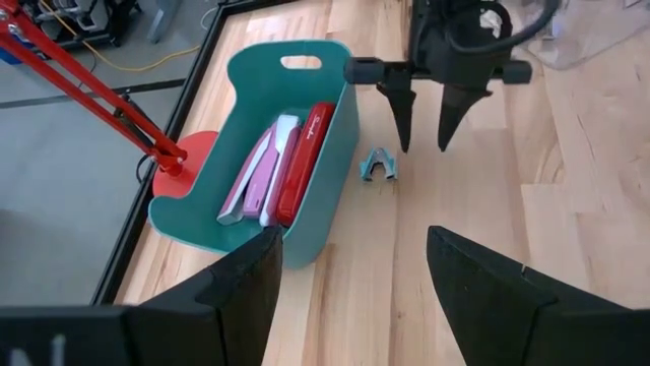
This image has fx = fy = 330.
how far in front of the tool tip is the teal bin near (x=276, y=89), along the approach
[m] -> 0.405
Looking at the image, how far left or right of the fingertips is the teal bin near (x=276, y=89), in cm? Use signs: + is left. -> 8.7
